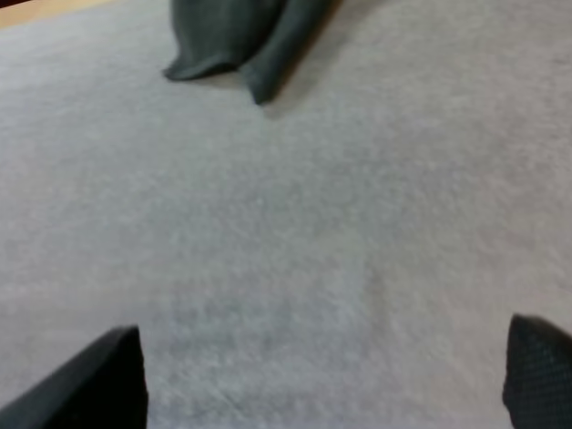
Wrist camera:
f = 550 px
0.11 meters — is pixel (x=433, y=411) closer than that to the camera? No
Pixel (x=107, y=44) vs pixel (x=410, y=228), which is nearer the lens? Pixel (x=410, y=228)
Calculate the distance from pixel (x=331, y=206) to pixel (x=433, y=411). 0.140 meters
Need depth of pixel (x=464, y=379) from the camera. 0.276 meters
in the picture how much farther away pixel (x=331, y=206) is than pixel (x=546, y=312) 0.081 meters
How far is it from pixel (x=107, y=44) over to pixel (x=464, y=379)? 0.443 meters
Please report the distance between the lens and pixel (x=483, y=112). 0.362 meters
